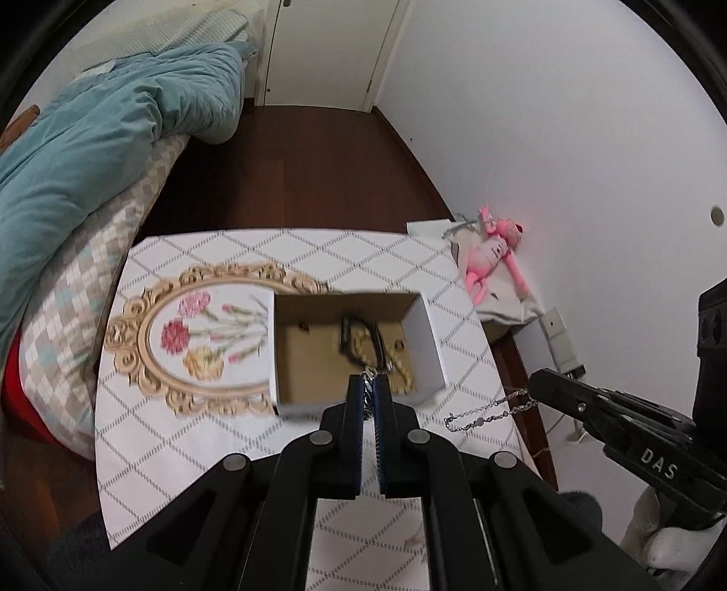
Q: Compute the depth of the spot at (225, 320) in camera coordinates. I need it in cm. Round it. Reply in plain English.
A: From the viewpoint of this photo, the spot at (225, 320) is 32 centimetres away.
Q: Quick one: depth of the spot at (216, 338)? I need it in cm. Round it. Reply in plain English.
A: In camera coordinates, the spot at (216, 338) has a depth of 30 centimetres.
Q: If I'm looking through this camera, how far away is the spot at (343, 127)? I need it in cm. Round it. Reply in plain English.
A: From the look of it, the spot at (343, 127) is 157 centimetres from the camera.
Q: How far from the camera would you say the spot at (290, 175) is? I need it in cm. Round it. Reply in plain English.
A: Relative to the camera, the spot at (290, 175) sits at a depth of 117 centimetres.
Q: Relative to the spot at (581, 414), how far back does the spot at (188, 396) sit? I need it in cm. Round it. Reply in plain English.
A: Subtracting the depth of the spot at (581, 414) from that of the spot at (188, 396) gives 15 centimetres.
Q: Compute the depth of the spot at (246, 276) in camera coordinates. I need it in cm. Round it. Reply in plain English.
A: The photo places the spot at (246, 276) at a depth of 35 centimetres.
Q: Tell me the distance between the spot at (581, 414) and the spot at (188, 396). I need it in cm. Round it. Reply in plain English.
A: In the real scene, the spot at (581, 414) and the spot at (188, 396) are separated by 35 centimetres, point to point.
